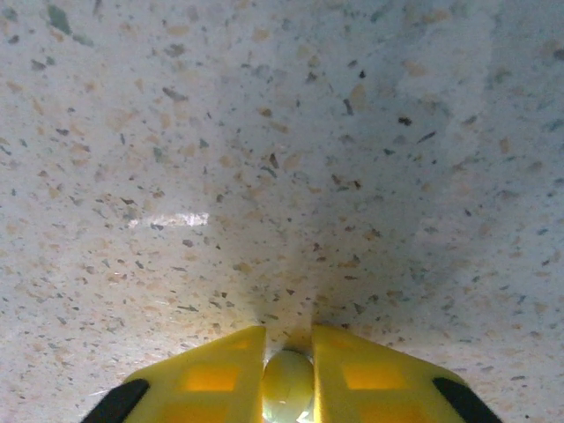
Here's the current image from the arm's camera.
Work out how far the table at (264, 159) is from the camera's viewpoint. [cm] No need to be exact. Estimated at 7 centimetres.
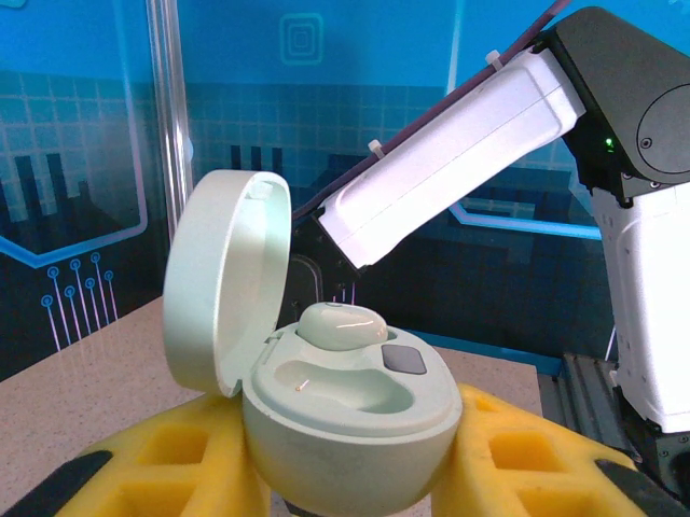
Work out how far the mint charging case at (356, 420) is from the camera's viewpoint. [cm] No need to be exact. Estimated at 6 centimetres.
